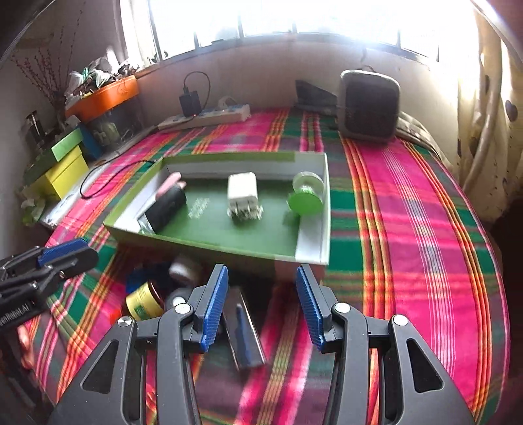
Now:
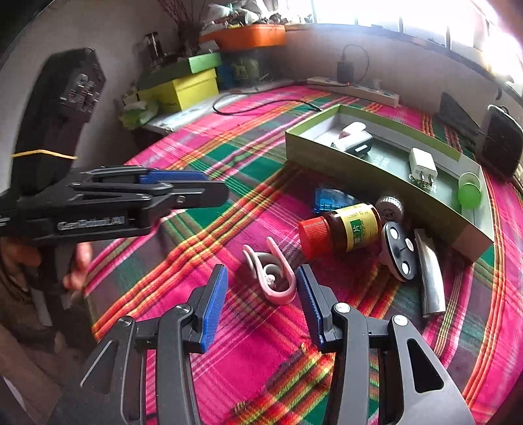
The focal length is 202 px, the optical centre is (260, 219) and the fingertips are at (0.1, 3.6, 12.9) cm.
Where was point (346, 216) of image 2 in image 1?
[130, 303]
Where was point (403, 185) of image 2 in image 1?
[188, 249]
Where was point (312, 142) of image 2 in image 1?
[118, 229]
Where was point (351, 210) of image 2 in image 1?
[136, 296]
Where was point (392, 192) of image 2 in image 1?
[181, 258]
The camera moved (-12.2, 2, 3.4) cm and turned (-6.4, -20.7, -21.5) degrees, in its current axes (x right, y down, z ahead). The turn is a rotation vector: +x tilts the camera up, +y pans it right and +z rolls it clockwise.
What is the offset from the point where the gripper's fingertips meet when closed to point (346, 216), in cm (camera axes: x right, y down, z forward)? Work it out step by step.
In image 1: (130, 303)
Lens distortion: too large to triangulate
Depth ~ 12.5 cm
Right of the camera ~ 5.7 cm
Down from the camera ~ -0.2 cm
Offset = (right, down, depth) - fingertips = (5.7, -0.2, 12.5) - (0.1, 3.6, 12.9) = (5.6, -3.8, -0.4) cm
Between the fingers? no
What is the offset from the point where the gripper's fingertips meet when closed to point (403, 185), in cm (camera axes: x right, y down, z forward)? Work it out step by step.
In image 1: (188, 249)
Lens distortion: too large to triangulate
Depth ~ 13.6 cm
Right of the camera ~ 12.0 cm
Down from the camera ~ -2.8 cm
Offset = (right, down, depth) - fingertips = (12.0, -2.8, 13.6) - (0.1, 3.6, 12.9) = (11.9, -6.4, 0.7) cm
Between the fingers? no
